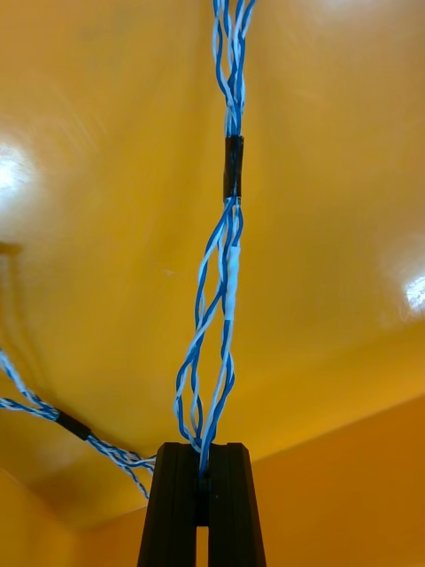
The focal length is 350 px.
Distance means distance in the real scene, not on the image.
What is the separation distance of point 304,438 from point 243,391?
0.165 feet

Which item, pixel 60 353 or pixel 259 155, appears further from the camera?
pixel 60 353

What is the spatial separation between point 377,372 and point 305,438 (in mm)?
53

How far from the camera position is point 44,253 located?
13.6 cm

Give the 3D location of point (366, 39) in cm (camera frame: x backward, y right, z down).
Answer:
(-11.3, 5.3, -8.0)

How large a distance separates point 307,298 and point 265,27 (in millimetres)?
101

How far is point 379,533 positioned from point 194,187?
0.532ft

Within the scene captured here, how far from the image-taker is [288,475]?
183 millimetres

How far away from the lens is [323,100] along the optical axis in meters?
0.12

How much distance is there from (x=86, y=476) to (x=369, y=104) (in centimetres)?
22.2

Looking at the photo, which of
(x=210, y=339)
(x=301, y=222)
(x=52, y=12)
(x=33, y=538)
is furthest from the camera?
(x=33, y=538)

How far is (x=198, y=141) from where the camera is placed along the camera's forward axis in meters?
0.12

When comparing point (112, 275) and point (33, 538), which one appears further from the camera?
point (33, 538)

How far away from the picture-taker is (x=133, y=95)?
0.379ft

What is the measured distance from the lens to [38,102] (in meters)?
0.12

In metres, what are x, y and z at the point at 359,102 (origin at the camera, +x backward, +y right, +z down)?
(-0.121, 0.054, -0.063)

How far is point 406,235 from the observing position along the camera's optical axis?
0.14 metres

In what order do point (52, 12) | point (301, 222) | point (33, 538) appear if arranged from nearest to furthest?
point (52, 12) → point (301, 222) → point (33, 538)

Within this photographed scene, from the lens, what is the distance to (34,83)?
0.11 meters

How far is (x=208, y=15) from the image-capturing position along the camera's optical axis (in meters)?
0.11

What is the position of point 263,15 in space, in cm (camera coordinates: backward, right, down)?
(-10.9, 1.8, -8.4)

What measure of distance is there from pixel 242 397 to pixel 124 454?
0.229ft

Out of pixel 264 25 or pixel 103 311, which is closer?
pixel 264 25
